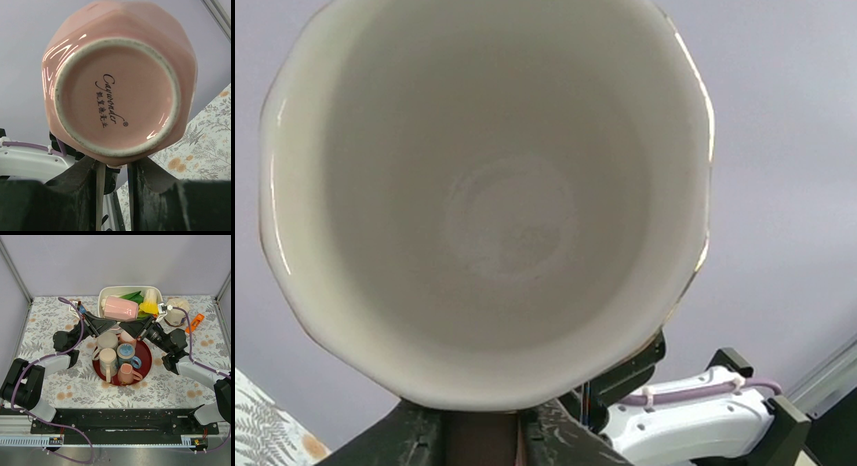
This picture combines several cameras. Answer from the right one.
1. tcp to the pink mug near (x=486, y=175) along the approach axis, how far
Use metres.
0.025
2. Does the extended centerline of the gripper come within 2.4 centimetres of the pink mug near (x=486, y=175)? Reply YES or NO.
NO
